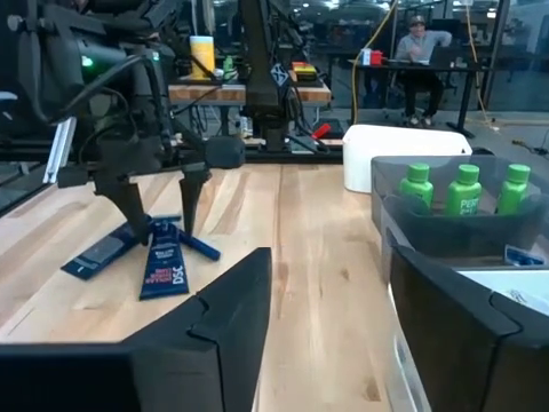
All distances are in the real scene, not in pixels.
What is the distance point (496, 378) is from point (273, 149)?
2.264 feet

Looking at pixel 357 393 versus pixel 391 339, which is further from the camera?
pixel 391 339

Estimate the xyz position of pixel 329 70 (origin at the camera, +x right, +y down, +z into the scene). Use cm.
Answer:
(57.1, -138.2, 375.4)

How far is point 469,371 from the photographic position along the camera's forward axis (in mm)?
66

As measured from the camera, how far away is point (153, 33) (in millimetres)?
359

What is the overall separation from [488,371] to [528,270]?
24.5 centimetres

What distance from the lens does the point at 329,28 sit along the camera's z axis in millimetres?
3583

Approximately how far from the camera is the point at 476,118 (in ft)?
14.175

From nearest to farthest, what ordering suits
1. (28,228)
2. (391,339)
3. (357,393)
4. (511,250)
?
(357,393)
(391,339)
(511,250)
(28,228)

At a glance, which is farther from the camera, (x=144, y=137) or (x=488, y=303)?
(x=144, y=137)

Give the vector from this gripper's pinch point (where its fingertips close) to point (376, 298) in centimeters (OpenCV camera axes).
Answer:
(8.1, 7.2, 25.0)

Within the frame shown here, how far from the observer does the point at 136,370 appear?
36 mm

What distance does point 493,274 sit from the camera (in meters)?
0.254

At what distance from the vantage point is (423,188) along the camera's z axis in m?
0.403

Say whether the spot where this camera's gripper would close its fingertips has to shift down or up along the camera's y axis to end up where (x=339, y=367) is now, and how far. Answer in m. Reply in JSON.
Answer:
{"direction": "down", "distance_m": 0.108}

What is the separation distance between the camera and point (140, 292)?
0.376 m

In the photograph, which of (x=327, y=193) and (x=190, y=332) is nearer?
(x=190, y=332)

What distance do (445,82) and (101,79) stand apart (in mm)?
4331

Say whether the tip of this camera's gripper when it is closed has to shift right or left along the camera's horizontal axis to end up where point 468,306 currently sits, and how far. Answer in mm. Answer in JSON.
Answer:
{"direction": "right", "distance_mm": 17}

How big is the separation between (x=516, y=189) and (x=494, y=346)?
0.415 metres

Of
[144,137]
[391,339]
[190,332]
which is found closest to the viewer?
[190,332]

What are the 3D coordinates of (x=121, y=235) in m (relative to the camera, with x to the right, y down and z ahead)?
(-0.171, 0.033, 0.436)

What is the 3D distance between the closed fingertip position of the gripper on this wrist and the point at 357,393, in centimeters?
20.0

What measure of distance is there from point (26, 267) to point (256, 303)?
1.389 feet

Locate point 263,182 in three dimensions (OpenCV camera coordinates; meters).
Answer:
(-0.017, -0.040, 0.640)

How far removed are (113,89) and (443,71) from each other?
391.7 cm

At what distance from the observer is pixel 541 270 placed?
25.4 cm
